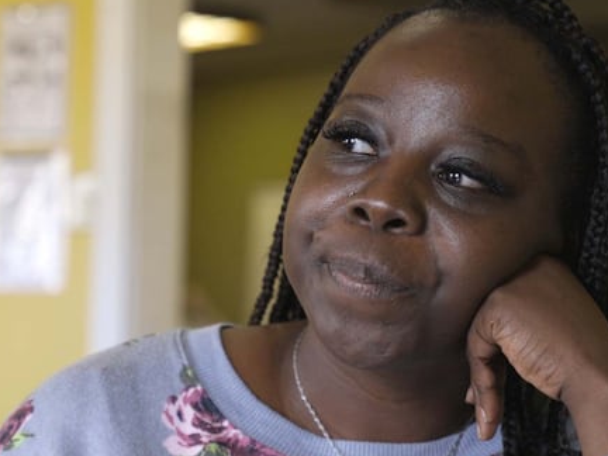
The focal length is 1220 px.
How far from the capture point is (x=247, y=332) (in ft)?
4.27

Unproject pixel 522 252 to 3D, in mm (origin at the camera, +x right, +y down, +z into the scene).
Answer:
(208, 23, 1154)

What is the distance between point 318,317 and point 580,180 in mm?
313

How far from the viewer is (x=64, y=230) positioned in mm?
2960

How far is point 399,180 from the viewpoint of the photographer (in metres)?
1.10

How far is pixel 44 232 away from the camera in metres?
3.00

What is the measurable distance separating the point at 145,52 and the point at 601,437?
1.96 metres

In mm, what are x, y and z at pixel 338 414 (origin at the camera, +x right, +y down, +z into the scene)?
(34, 185, 1213)

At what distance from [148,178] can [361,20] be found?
4.75 m

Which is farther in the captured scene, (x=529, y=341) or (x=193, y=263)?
(x=193, y=263)

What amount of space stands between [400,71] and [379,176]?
114mm

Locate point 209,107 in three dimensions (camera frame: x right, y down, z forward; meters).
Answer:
(-0.73, -0.93, 9.49)

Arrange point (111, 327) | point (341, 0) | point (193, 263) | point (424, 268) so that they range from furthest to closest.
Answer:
point (193, 263) > point (341, 0) > point (111, 327) > point (424, 268)

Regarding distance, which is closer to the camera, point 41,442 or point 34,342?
point 41,442

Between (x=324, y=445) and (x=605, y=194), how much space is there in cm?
38

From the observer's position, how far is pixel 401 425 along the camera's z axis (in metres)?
1.21

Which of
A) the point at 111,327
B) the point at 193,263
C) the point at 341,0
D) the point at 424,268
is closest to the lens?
the point at 424,268

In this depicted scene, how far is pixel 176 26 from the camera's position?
9.63 feet

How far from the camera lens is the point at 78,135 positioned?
2.96 metres

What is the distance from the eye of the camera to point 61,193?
297 cm

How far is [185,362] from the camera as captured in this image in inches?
48.8

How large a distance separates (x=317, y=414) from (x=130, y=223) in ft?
5.58

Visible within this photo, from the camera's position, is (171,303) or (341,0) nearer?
(171,303)
